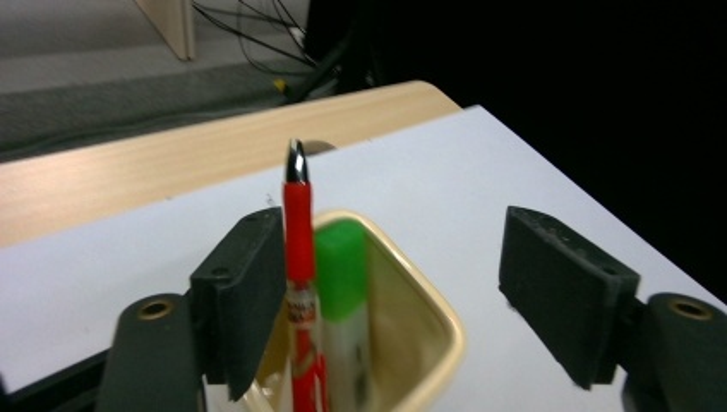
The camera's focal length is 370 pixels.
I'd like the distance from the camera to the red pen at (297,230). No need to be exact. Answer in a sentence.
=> The z-distance from the camera to the red pen at (297,230) is 14 centimeters.
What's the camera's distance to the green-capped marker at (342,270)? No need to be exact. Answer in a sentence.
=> The green-capped marker at (342,270) sits 16 centimeters from the camera.
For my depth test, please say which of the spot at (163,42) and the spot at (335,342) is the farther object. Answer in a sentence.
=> For the spot at (163,42) versus the spot at (335,342), the deeper object is the spot at (163,42).
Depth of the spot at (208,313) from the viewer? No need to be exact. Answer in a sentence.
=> Measured from the camera, the spot at (208,313) is 7 centimeters away.
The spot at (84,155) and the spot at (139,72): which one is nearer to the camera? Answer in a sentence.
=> Out of the spot at (84,155) and the spot at (139,72), closest to the camera is the spot at (84,155).
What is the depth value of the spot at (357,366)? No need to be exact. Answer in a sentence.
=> The distance between the lens and the spot at (357,366) is 17 centimeters.
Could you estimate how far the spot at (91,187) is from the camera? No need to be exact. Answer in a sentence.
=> The range from the camera to the spot at (91,187) is 29 centimeters.
